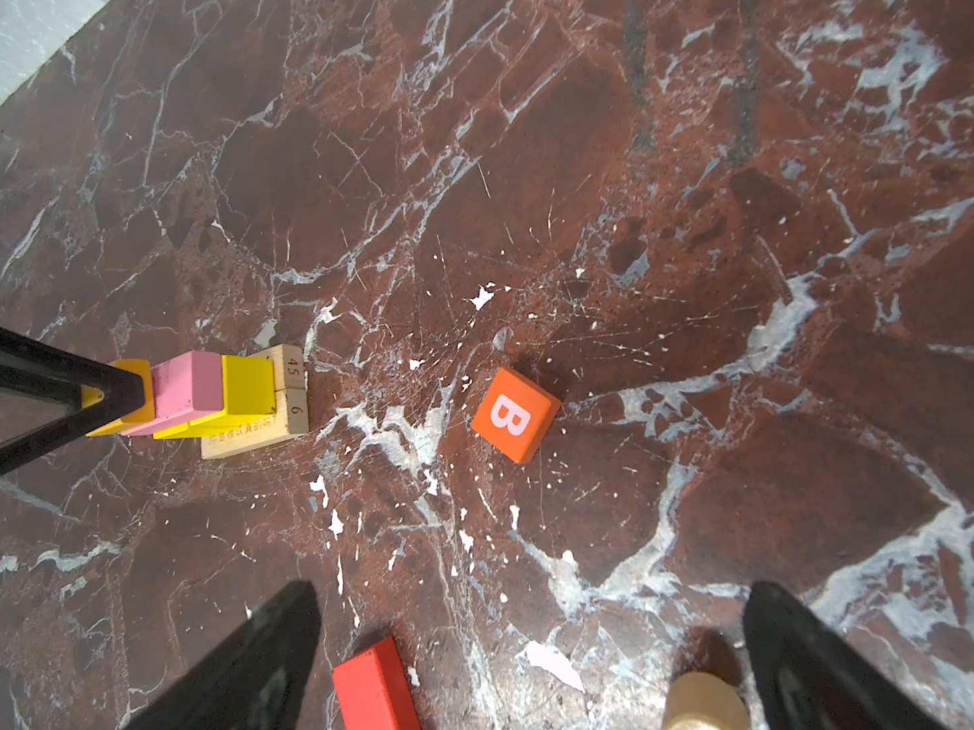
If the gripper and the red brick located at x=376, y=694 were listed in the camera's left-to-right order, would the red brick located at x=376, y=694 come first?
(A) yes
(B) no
(A)
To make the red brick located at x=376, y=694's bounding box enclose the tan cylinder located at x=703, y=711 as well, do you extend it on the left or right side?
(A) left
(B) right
(B)
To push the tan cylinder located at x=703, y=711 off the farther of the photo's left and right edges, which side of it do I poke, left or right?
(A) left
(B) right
(B)
